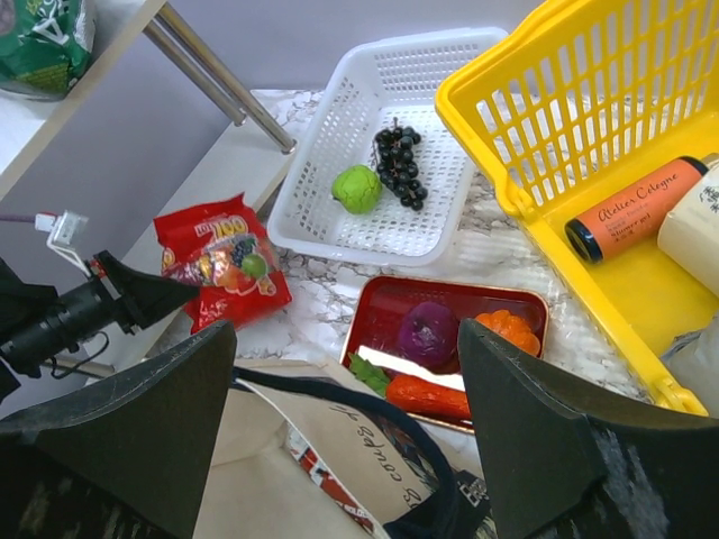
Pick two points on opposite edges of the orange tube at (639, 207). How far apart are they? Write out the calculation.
True size ≈ 5.5 cm
Opposite edges: (627, 186), (654, 233)
Size in pixels = √((654 - 627)² + (233 - 186)²) = 54 px
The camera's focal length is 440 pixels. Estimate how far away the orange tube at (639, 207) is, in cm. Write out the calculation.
Distance = focal length × true size / size in pixels = 440 × 5.5 / 54 = 44.8 cm
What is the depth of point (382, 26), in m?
0.650
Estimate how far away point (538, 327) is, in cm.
49.2
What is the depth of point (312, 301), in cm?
65.4
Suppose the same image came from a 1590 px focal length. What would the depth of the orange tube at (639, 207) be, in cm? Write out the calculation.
Distance = focal length × true size / size in pixels = 1590 × 5.5 / 54 = 161.9 cm
